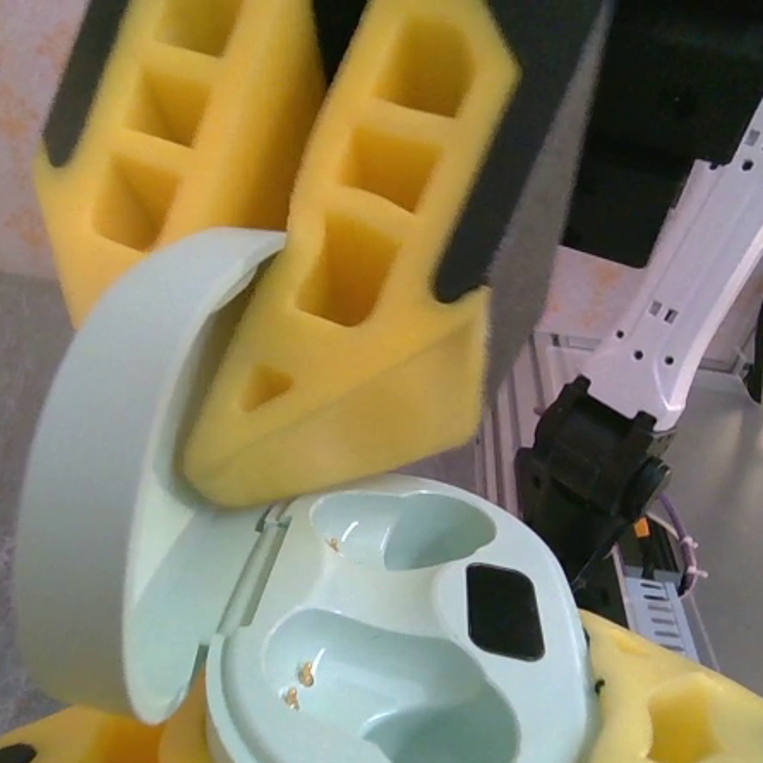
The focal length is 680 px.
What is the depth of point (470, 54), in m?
0.071
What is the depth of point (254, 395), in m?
0.074
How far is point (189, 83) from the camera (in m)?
0.080
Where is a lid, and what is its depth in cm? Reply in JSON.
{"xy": [119, 592], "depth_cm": 5.2}
